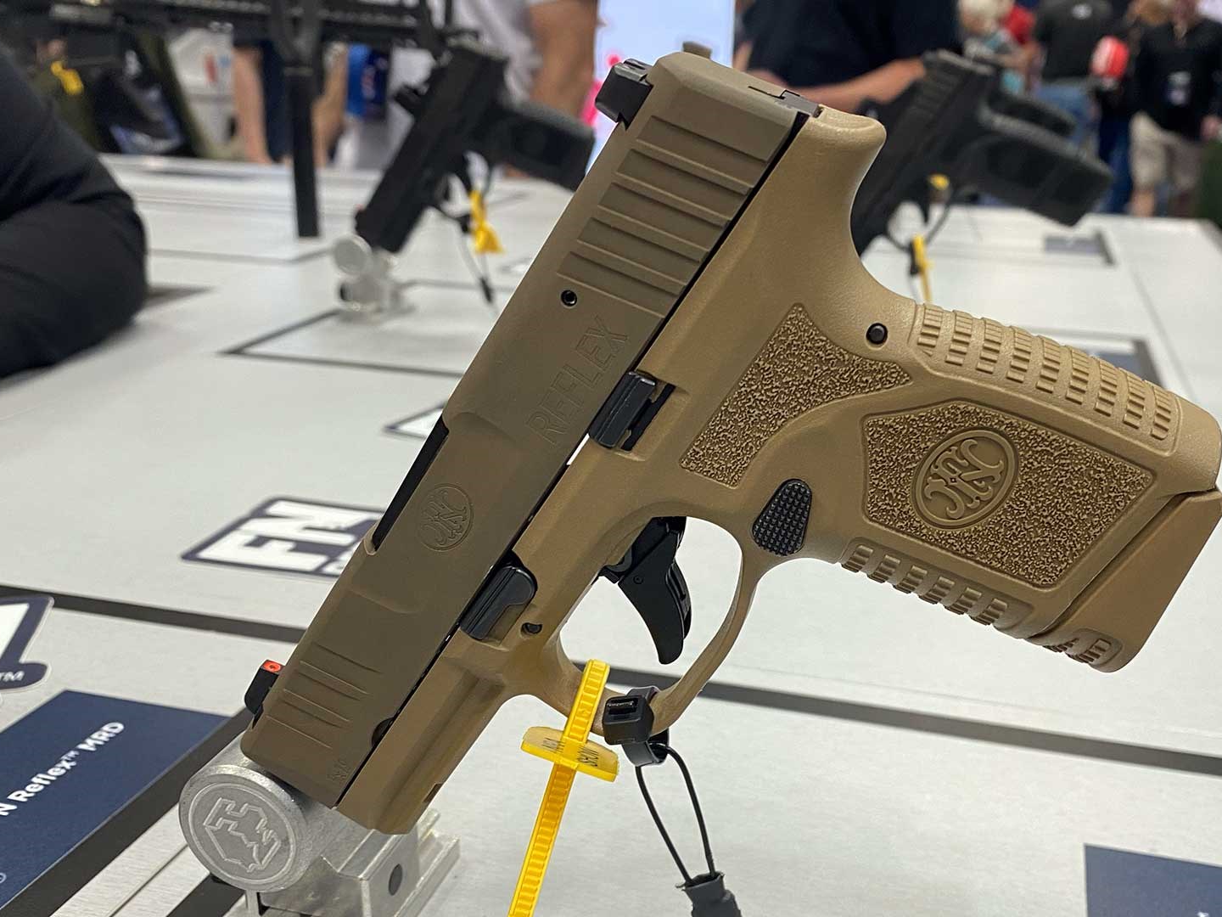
**Please tell me the depth of the point at (336, 712) as seen from the camera. Reply in plain English.**
Around 24.6 cm.

**Based on this photo, what's the distance between the tan pistol at (730, 437) and the black pistol in background at (445, 160)? Reply in plain English.**
Close to 44.5 cm.

**Could you check which is nearer to the camera, the black pistol in background at (445, 160) or the tan pistol at (730, 437)? Reply in plain English.**
The closer one is the tan pistol.

**Estimate how far from the lens the black security cable at (707, 881) is. Reply in plain English.**
Depth: 24.9 cm.

